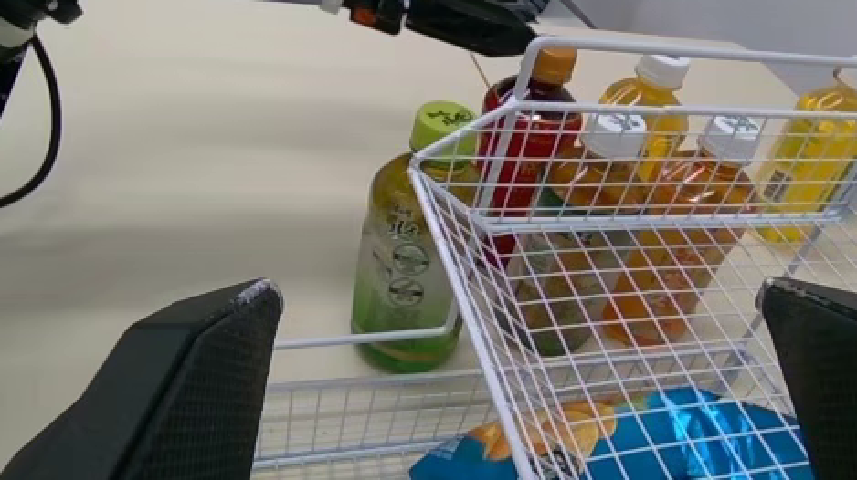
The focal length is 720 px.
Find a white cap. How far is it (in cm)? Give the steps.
Position in the image: (730, 139)
Edges: (708, 125), (755, 149)
Span in pixels = sqrt((755 - 708)^2 + (149 - 125)^2) = 53 px
True span ≈ 2.6 cm
Depth = focal length * true span / span in pixels = 720 * 2.6 / 53 = 35.3 cm
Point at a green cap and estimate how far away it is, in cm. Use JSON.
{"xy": [441, 117], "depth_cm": 30.4}
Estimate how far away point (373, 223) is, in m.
0.34
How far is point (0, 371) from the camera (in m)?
0.34
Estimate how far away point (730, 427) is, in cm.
26.7
